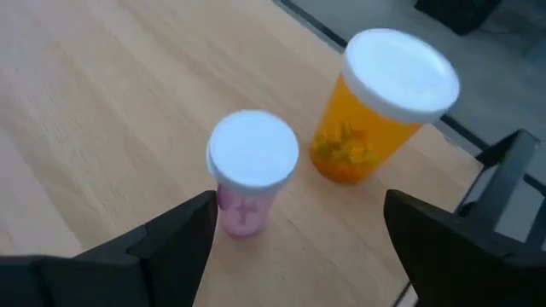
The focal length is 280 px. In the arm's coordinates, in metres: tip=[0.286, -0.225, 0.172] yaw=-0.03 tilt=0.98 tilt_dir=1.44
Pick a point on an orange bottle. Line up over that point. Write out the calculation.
Orange bottle: pixel (381, 107)
Where the gripper would land: (291, 226)
Gap right in the picture ≈ 0.021 m
Gap up in the picture ≈ 0.022 m
Picture right, in the arm's axes = (cos(yaw), sin(yaw)) = (cos(-0.03), sin(-0.03)) = (1.000, -0.030)
Picture up, in the arm's axes = (-sin(yaw), cos(yaw)) = (0.030, 1.000)
Move = gap right * picture right + gap up * picture up = 0.021 * (1.000, -0.030) + 0.022 * (0.030, 1.000) = (0.022, 0.021) m
Target = tip + move = (0.286, -0.225) + (0.022, 0.021) = (0.308, -0.204) m
Length of the move = sqrt(0.022^2 + 0.021^2) = 0.030 m
Lined up to begin with (within 0.02 m)? 0.030 >= 0.02, so no
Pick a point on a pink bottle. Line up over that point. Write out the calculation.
Pink bottle: pixel (250, 170)
Where the gripper would land: (291, 226)
Gap right in the picture ≈ -0.023 m
Gap up in the picture ≈ -0.007 m, after correcting for the viewing angle (in raw pixels, the point is above the landing spot)
Picture right, in the arm's axes = (cos(yaw), sin(yaw)) = (cos(-0.03), sin(-0.03)) = (1.000, -0.030)
Picture up, in the arm's axes = (-sin(yaw), cos(yaw)) = (0.030, 1.000)
Move = gap right * picture right + gap up * picture up = -0.023 * (1.000, -0.030) + (-0.007) * (0.030, 1.000) = (-0.023, -0.006) m
Target = tip + move = (0.286, -0.225) + (-0.023, -0.006) = (0.263, -0.231) m
Length of the move = sqrt((-0.023)^2 + (-0.006)^2) = 0.024 m
Lined up to begin with (within 0.02 m)? 0.024 >= 0.02, so no
